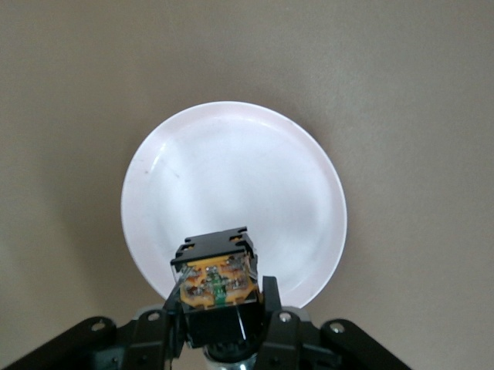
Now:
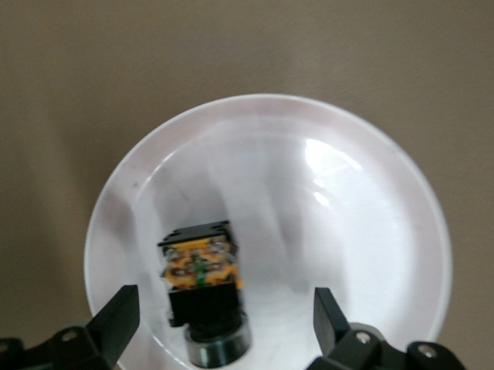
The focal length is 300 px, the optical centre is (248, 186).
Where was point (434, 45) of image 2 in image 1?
[318, 46]
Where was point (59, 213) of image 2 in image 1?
[106, 198]
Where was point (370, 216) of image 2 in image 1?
[295, 169]
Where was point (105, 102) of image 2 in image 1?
[122, 125]
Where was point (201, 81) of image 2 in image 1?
[174, 101]
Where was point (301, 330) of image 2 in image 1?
[265, 254]
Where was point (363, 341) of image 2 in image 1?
on the gripper
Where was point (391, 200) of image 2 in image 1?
[306, 155]
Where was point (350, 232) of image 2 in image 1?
[284, 182]
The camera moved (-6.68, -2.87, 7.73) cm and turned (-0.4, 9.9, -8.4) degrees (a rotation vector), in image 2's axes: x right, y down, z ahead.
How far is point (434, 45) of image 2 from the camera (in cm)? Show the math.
In image 1: (318, 46)
Lens distortion: small
With the camera's turn undone = (318, 46) rotated by (0.4, -9.9, 8.4) degrees = (284, 55)
Disparity in x = 284 - 434 = -150 px
Pixels from centre = 284 - 248 = 36 px
Depth = (focal length × move right - pixels from centre × move ahead) / disparity = (300 × (-6.68) - 36 × 7.73) / (-150) = (-2004 - 278.28) / (-150) = -2282.28 / (-150) = 15.2 cm
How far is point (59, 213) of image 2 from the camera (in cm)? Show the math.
In image 1: (106, 198)
Lens distortion: small
With the camera's turn undone = (106, 198) rotated by (0.4, -9.9, 8.4) degrees = (36, 170)
Disparity in y = 170 - 213 = -43 px
Pixels from centre = 170 - 186 = -16 px
Depth = (focal length × move down - pixels from centre × move ahead) / disparity = (300 × (-2.87) - (-16) × 7.73) / (-43) = (-861 - (-123.68)) / (-43) = -737.32 / (-43) = 17.1 cm
